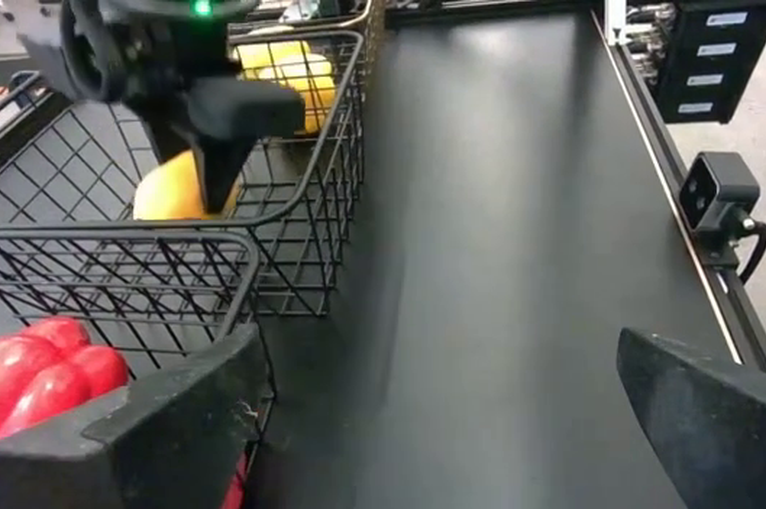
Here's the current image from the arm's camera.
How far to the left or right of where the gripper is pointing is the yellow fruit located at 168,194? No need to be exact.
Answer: 171 millimetres left
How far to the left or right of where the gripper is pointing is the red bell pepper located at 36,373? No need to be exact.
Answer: 204 millimetres left
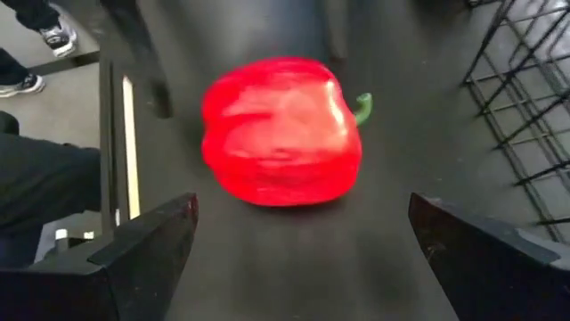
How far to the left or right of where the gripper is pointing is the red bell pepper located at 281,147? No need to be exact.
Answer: 12 millimetres left
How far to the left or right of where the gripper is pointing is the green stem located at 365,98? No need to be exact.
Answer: 45 millimetres right
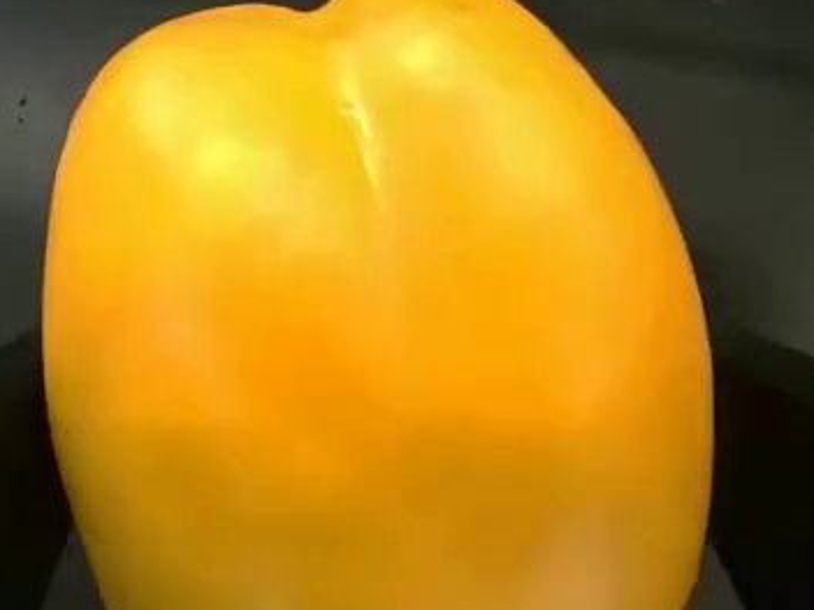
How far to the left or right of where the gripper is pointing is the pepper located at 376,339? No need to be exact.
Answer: 6 millimetres left
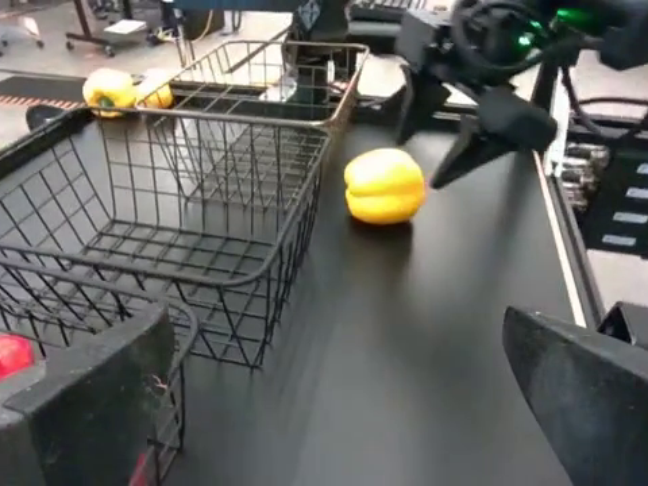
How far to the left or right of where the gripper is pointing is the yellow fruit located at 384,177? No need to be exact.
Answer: 73 millimetres right
